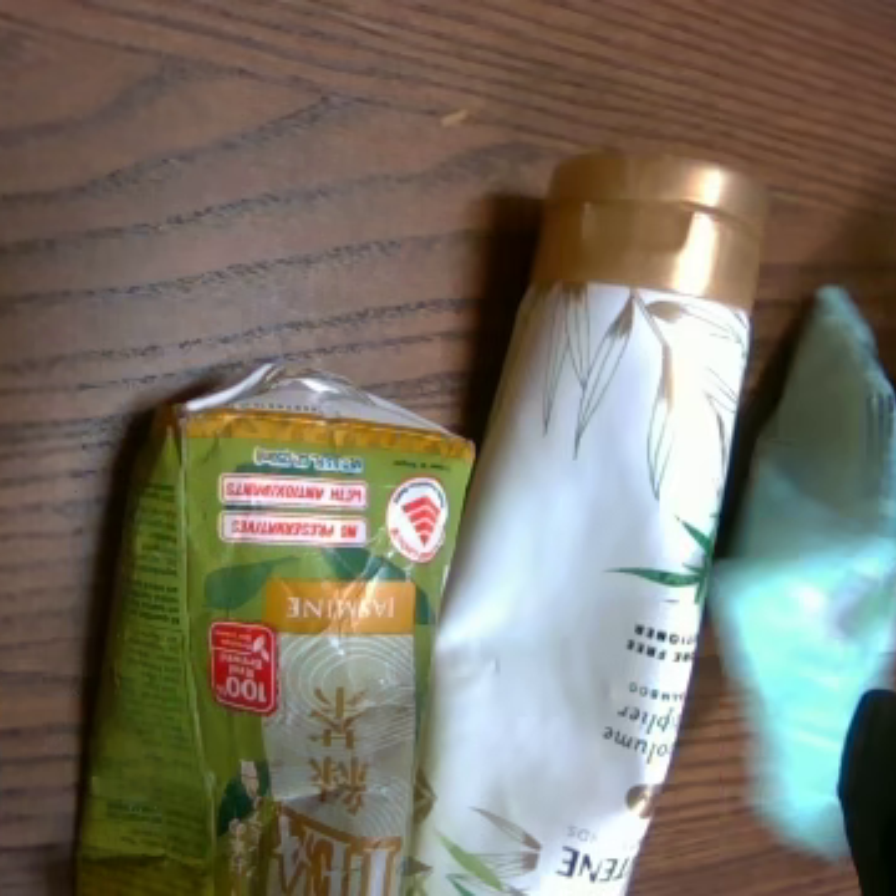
how much do we translate the arm in the plane at right angles to the fingers to target the green packet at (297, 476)
Answer in inches.
Answer: 0.7 left; 0.4 up
I need the approach-axis distance from the fingertips to the green packet. Answer in inches. Digits only.
Answer: 1.8
